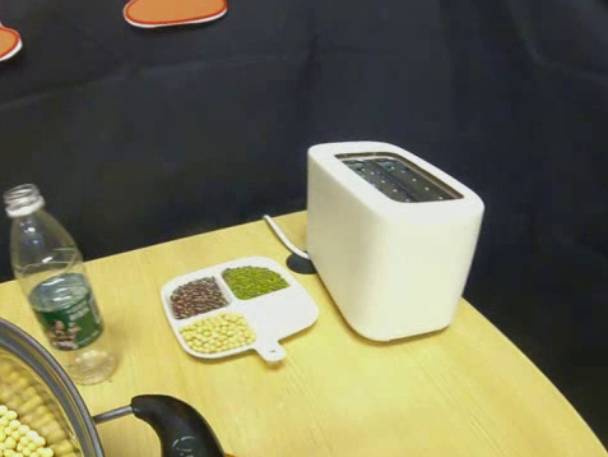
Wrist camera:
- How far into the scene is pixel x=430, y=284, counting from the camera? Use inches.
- 14.2 inches
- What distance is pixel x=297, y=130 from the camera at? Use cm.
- 69.8 centimetres
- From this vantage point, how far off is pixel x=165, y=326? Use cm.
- 40.3 centimetres
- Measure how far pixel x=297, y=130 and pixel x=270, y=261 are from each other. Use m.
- 0.311 metres
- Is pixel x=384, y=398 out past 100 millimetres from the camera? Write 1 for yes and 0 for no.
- 1
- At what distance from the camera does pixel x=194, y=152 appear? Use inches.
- 24.3 inches
